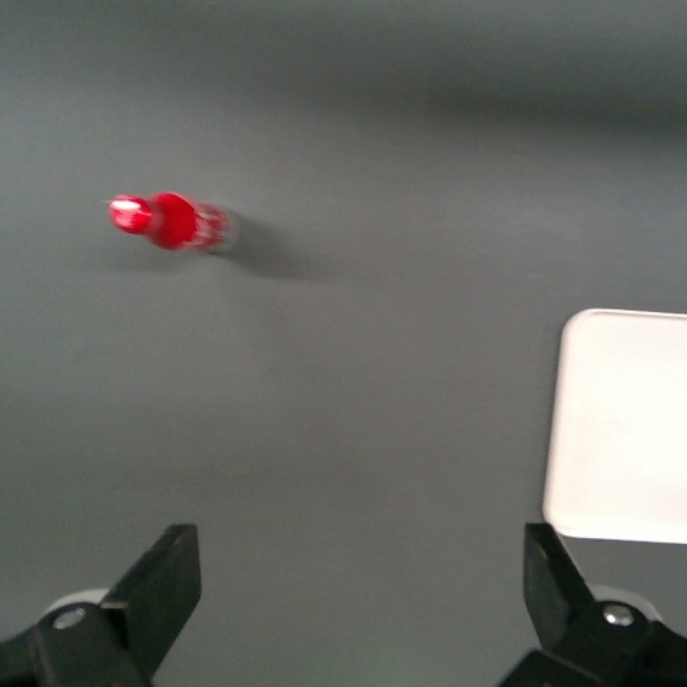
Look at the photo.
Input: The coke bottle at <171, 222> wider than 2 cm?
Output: yes
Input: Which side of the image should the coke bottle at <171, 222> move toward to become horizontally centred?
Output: right
